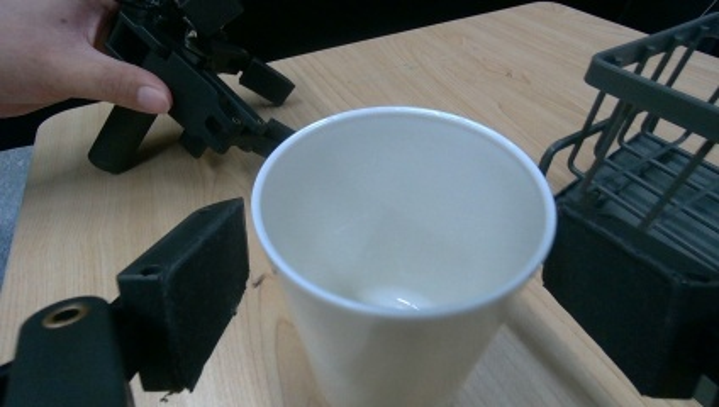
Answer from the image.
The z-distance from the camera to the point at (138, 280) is 6.1 cm.
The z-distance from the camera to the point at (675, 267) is 6.4 cm.
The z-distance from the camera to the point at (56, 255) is 20.8 cm.
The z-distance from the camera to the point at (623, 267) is 7.1 cm.
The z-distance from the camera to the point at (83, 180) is 25.4 cm.
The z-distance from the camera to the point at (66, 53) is 18.4 cm.
